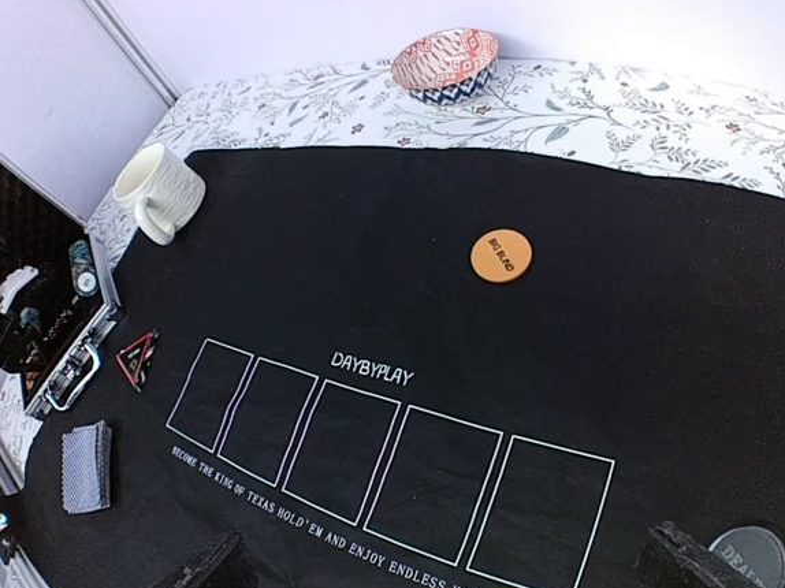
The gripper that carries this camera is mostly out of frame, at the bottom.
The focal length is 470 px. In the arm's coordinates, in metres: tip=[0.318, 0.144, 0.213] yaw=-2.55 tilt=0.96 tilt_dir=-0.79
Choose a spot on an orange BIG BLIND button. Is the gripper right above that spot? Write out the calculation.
Orange BIG BLIND button: pixel (502, 252)
Going straight down, the gripper lands at: (531, 550)
Offset right in the image ≈ -0.001 m
Offset up in the image ≈ 0.222 m
Image right, in the arm's axes = (cos(yaw), sin(yaw)) = (cos(-2.55), sin(-2.55)) = (-0.830, -0.558)
Image up, in the arm's axes = (-sin(yaw), cos(yaw)) = (0.558, -0.830)
Move = offset right · image right + offset up · image up = -0.001 · (-0.830, -0.558) + 0.222 · (0.558, -0.830) = (0.125, -0.184) m
New position = tip + move = (0.318, 0.144) + (0.125, -0.184) = (0.443, -0.040) m
Length of the move = √(0.125² + (-0.184)²) = 0.222 m
Lined up (within 0.02 m)? 0.222 ≥ 0.02, so no
